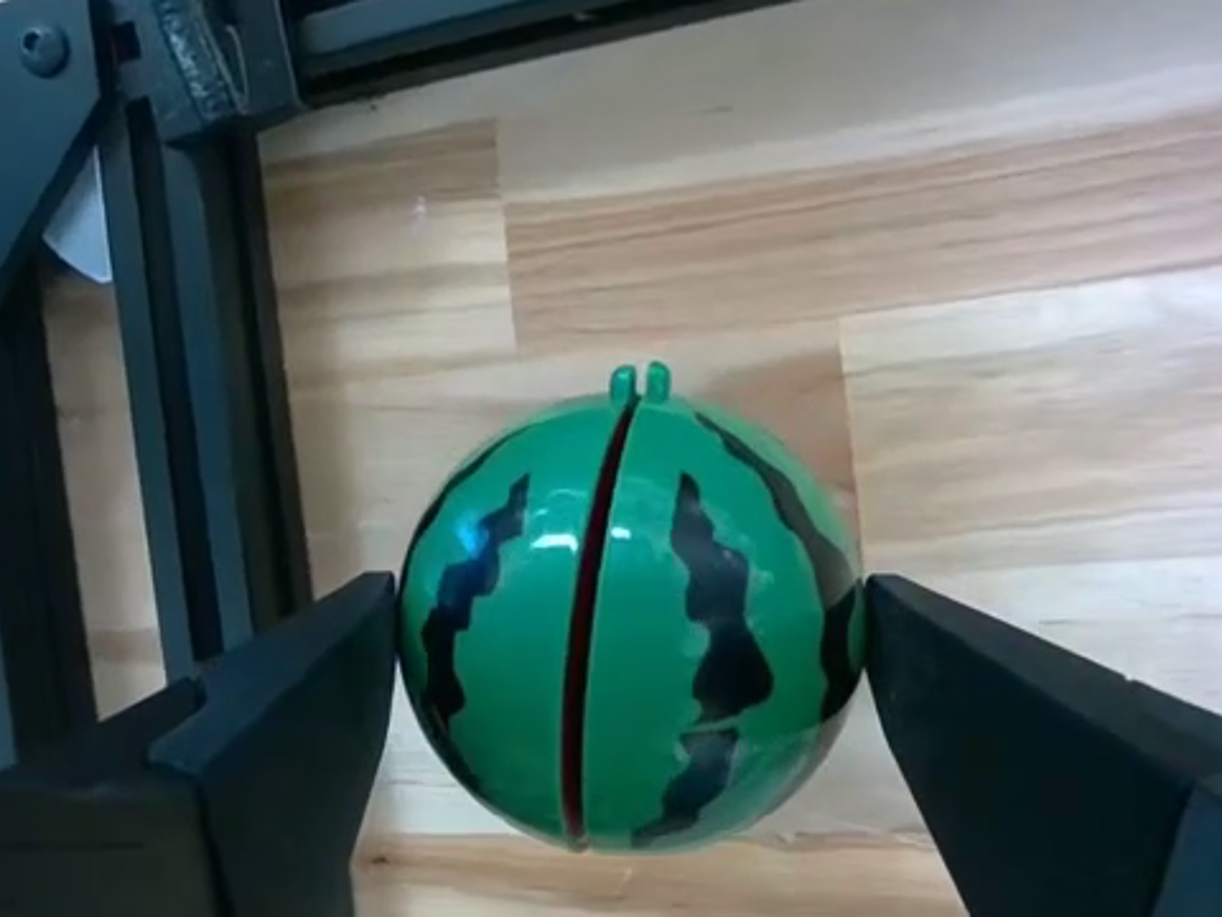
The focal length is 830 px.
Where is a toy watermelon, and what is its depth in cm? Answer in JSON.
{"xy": [625, 635], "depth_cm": 9.1}
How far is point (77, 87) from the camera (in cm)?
14.0
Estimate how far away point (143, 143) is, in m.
0.144
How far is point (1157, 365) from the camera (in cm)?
12.7
